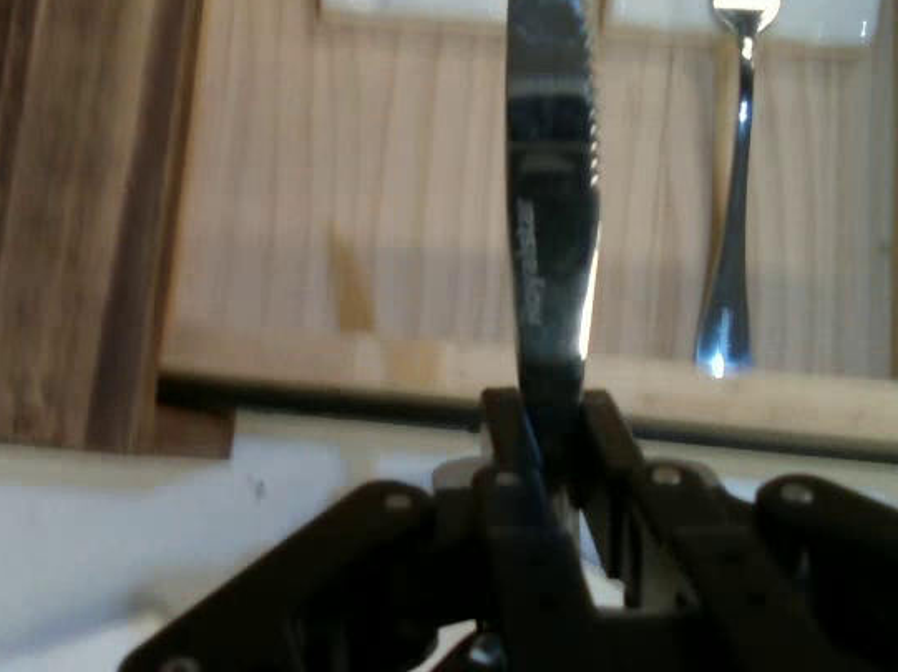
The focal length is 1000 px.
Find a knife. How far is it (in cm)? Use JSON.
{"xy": [553, 165], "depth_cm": 16.1}
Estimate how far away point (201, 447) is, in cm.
38.6
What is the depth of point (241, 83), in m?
0.430
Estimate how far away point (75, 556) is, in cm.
42.5
